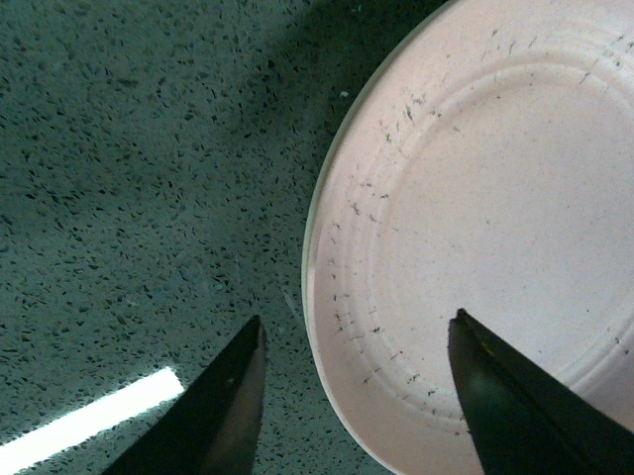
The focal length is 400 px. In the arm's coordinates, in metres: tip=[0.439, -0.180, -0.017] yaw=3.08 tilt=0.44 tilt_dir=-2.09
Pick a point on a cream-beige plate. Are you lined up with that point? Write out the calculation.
Cream-beige plate: pixel (474, 192)
Spot straight below the gripper: (316, 288)
Error right in the picture ≈ 0.074 m
Error up in the picture ≈ 0.035 m
Picture right, in the arm's axes = (cos(yaw), sin(yaw)) = (cos(3.08), sin(3.08)) = (-0.998, 0.062)
Picture up, in the arm's axes = (-sin(yaw), cos(yaw)) = (-0.062, -0.998)
Move = error right × picture right + error up × picture up = 0.074 × (-0.998, 0.062) + 0.035 × (-0.062, -0.998) = (-0.076, -0.030) m
New position = tip + move = (0.439, -0.180) + (-0.076, -0.030) = (0.363, -0.210) m
Distance to move = √((-0.076)² + (-0.030)²) = 0.082 m
Lined up (within 0.02 m)? 0.082 ≥ 0.02, so no
